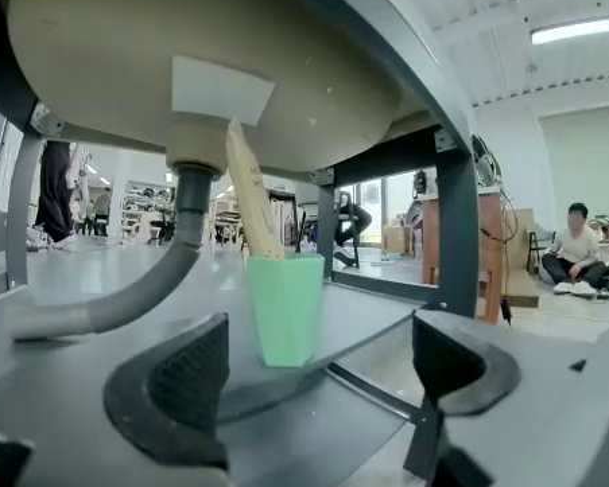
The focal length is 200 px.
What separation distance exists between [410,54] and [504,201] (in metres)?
1.002

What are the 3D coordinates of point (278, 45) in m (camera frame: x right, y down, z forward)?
(-0.023, -0.142, 0.107)

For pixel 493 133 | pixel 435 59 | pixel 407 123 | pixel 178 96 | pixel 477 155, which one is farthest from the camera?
pixel 493 133

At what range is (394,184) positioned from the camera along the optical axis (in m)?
4.198

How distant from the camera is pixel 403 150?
341 millimetres

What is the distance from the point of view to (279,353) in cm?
16.3

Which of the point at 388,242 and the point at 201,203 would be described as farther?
the point at 388,242

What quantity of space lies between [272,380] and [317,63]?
0.844 feet

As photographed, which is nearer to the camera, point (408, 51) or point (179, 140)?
point (408, 51)

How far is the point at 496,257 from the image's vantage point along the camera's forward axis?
0.656 meters

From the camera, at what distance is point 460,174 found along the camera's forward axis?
258 mm

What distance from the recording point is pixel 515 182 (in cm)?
211.6

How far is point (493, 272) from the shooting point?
66.3cm

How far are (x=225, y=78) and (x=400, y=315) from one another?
0.341 metres

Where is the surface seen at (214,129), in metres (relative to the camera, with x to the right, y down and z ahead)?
(-0.093, -0.112, 0.180)

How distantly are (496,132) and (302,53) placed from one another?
4.142 metres

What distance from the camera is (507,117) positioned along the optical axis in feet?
6.497

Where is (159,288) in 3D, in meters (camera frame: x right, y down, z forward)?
(-0.149, 0.049, 0.190)

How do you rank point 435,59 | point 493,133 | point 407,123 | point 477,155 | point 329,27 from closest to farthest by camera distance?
1. point 329,27
2. point 435,59
3. point 407,123
4. point 477,155
5. point 493,133

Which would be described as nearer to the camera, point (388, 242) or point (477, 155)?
point (477, 155)

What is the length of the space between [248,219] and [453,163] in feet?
1.070

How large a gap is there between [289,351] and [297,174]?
0.415 meters

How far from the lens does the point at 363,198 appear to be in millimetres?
4938
